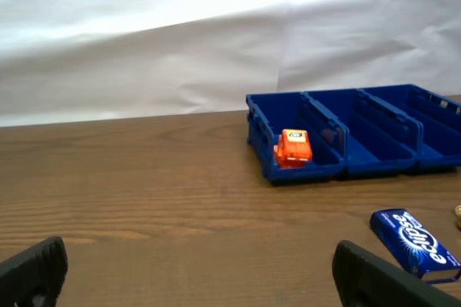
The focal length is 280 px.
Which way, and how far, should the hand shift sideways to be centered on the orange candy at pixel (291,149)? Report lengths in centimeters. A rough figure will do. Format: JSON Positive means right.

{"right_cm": 12}

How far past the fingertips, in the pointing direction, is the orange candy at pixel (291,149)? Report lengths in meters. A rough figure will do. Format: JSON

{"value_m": 0.29}

